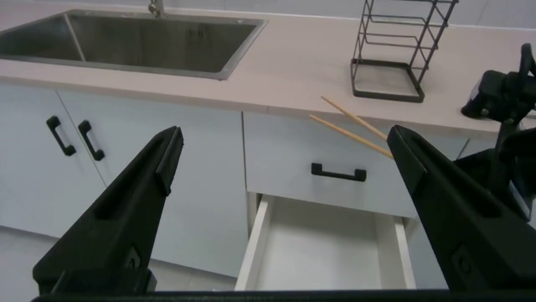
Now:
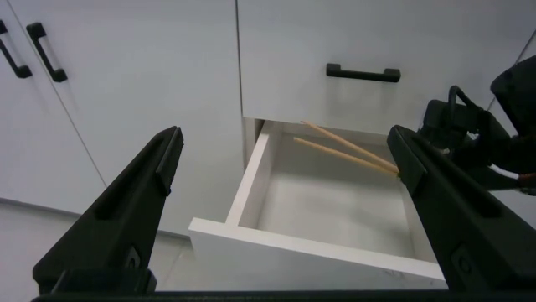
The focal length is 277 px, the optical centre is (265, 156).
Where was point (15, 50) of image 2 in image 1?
[65, 135]
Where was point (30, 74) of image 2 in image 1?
[75, 151]
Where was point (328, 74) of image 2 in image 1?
[313, 172]
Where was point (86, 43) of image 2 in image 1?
[123, 136]
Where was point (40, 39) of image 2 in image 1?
[86, 131]
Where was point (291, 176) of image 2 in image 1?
[286, 227]
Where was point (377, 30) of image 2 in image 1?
[348, 146]
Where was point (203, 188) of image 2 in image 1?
[213, 236]
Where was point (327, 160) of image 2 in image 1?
[316, 211]
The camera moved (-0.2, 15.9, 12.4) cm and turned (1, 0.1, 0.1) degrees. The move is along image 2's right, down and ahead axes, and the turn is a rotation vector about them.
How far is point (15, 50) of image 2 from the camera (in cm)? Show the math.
In image 1: (65, 135)
Lens distortion: small
Without the rotation = (65, 135) rotated by (-1, -0.1, -0.1) degrees = (64, 140)
Shift in y = 140 - 50 = 90 px
Pixels from centre = 140 - 156 = -16 px
Depth = (focal length * move down - pixels from centre * move ahead) / shift = (277 * 15.9 - (-16) * 12.4) / 90 = (4404.3 - (-198.4)) / 90 = 4602.7 / 90 = 51.1 cm
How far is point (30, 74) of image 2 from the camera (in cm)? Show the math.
In image 1: (75, 151)
Lens distortion: small
Without the rotation = (75, 151) rotated by (-1, -0.1, -0.1) degrees = (74, 156)
Shift in y = 156 - 74 = 82 px
Pixels from centre = 156 - 156 = 0 px
Depth = (focal length * move down - pixels from centre * move ahead) / shift = (277 * 15.9 - 0 * 12.4) / 82 = (4404.3 - 0) / 82 = 4404.3 / 82 = 53.7 cm
